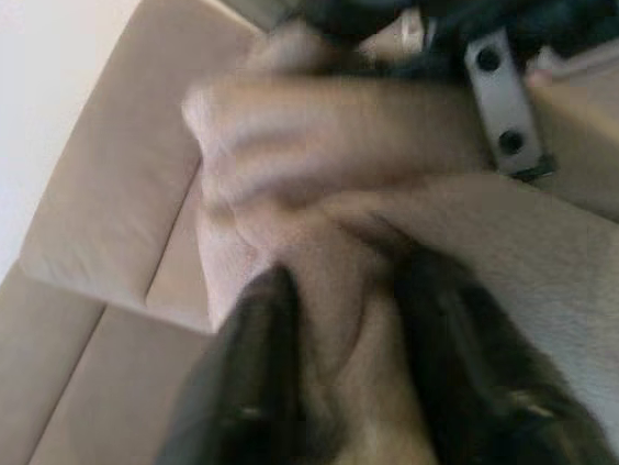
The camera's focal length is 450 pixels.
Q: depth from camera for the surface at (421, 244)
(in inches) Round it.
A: 4in
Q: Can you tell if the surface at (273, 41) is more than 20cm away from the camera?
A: No
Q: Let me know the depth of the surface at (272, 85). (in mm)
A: 109mm
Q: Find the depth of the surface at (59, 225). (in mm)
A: 650mm
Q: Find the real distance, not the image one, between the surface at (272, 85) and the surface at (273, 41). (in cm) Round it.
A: 1cm
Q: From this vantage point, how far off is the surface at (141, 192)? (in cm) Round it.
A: 69cm
